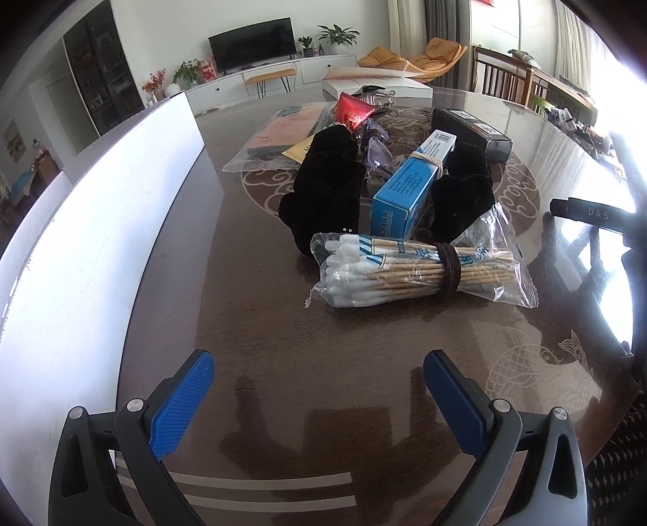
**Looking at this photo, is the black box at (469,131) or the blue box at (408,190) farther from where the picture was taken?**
the black box

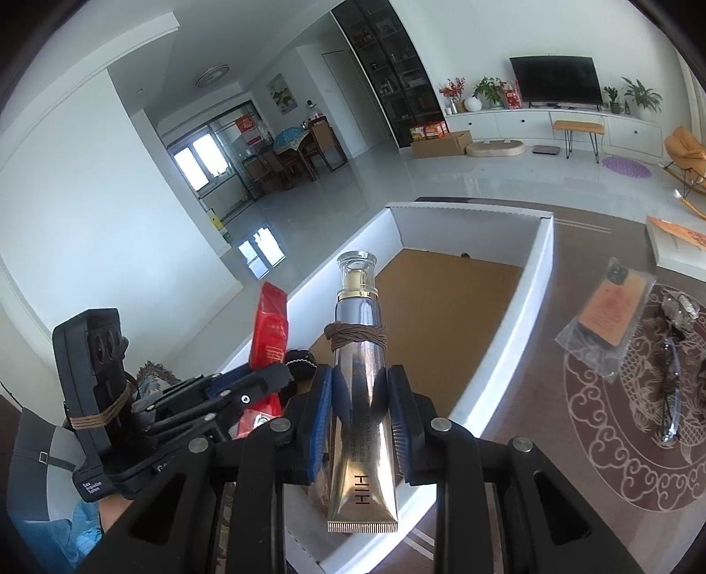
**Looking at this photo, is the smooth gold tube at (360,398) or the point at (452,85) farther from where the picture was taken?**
the point at (452,85)

